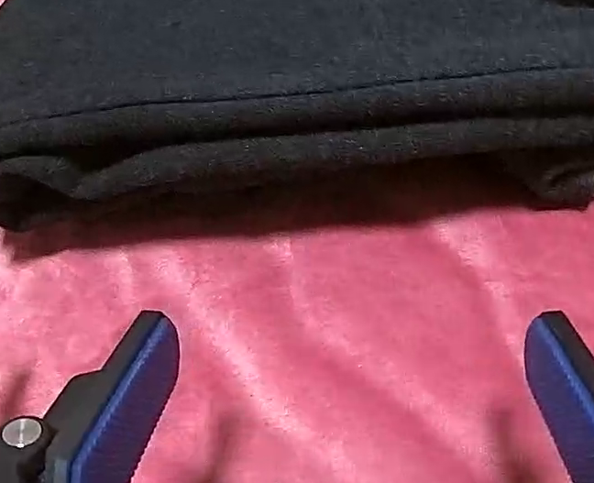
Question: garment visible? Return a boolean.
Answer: True

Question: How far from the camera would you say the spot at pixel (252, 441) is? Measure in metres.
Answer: Approximately 0.150 m.

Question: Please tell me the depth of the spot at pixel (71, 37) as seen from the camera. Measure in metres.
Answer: Approximately 0.190 m.

